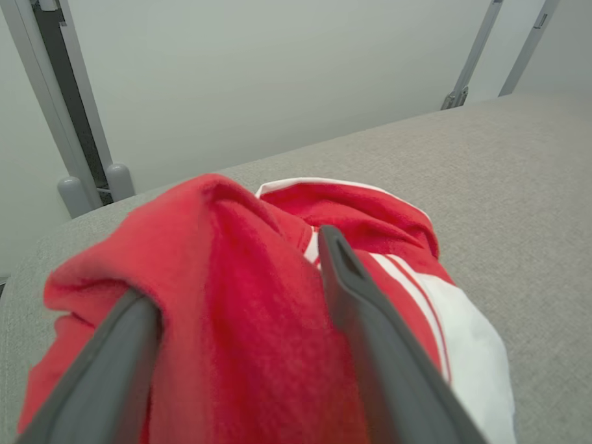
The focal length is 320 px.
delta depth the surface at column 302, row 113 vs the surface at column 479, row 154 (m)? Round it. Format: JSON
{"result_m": 0.32}
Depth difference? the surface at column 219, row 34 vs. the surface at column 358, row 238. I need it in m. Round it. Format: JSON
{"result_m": 0.31}
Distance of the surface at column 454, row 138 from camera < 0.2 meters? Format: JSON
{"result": false}
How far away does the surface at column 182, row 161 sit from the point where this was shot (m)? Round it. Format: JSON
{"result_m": 0.62}
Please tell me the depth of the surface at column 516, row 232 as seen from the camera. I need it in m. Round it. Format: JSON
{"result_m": 0.31}
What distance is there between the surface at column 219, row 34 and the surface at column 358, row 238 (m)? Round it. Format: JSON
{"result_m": 0.47}
